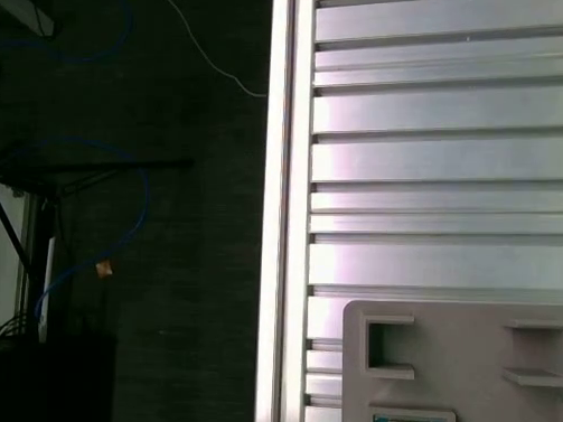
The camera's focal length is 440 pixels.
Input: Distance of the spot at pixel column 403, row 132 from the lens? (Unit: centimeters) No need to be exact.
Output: 33 centimeters, roughly.
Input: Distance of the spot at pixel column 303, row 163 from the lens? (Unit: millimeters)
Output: Around 340 millimeters.
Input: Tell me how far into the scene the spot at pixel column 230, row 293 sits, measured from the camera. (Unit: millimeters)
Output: Roughly 1146 millimeters.
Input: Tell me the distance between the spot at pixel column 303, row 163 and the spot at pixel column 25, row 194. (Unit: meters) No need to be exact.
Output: They're about 1.14 meters apart.
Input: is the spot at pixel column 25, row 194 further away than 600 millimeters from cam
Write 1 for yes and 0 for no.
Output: 1
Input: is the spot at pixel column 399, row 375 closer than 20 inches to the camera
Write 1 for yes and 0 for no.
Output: 1
